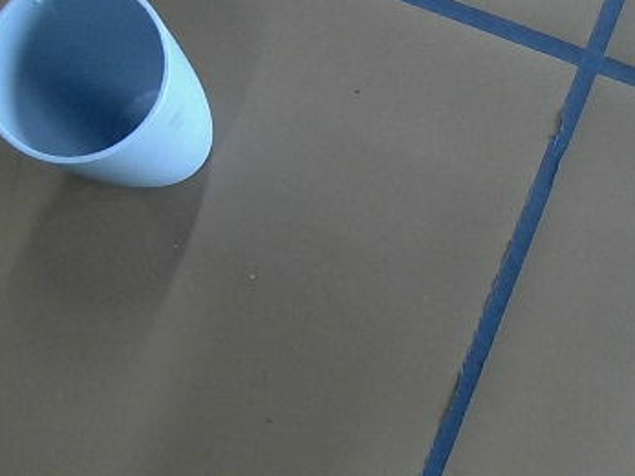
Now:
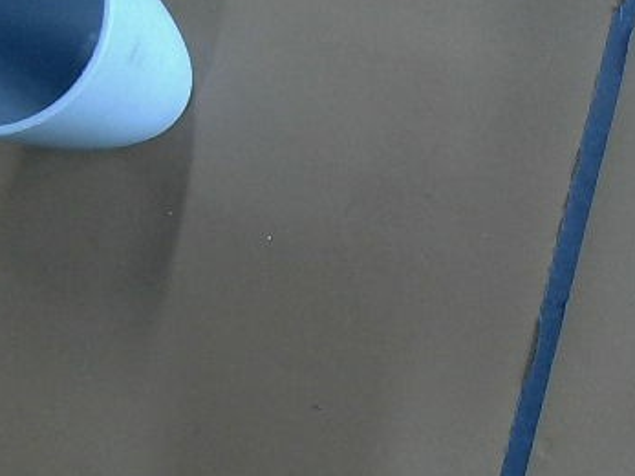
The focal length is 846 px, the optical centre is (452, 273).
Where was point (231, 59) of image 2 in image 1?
[245, 132]
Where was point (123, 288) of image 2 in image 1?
[126, 301]
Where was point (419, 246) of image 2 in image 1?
[373, 300]
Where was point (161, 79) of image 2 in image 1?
[189, 141]
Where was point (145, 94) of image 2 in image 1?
[175, 150]
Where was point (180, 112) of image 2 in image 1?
[197, 168]
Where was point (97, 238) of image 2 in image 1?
[113, 258]
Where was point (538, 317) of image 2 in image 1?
[460, 370]
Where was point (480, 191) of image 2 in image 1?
[427, 262]
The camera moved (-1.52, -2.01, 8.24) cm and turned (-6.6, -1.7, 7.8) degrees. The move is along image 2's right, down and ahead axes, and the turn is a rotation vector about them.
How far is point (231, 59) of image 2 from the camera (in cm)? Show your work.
Match in image 1: (245, 132)
Lens distortion: small
Corrected for the turn = (245, 132) rotated by (6.6, 1.7, -7.8) degrees = (243, 60)
Disparity in x = 243 - 231 = 12 px
Pixels from centre = 243 - 452 = -209 px
Depth = (focal length × move right - pixels from centre × move ahead) / disparity = (846 × (-1.52) - (-209) × 8.24) / 12 = (-1285.92 - (-1722.16)) / 12 = 436.24 / 12 = 36.4 cm
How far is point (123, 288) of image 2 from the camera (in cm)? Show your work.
Match in image 1: (126, 301)
Lens distortion: small
Corrected for the turn = (126, 301) rotated by (6.6, 1.7, -7.8) degrees = (155, 246)
Disparity in y = 246 - 288 = -42 px
Pixels from centre = 246 - 273 = -27 px
Depth = (focal length × move down - pixels from centre × move ahead) / disparity = (846 × (-2.01) - (-27) × 8.24) / (-42) = (-1700.46 - (-222.48)) / (-42) = -1477.98 / (-42) = 35.2 cm
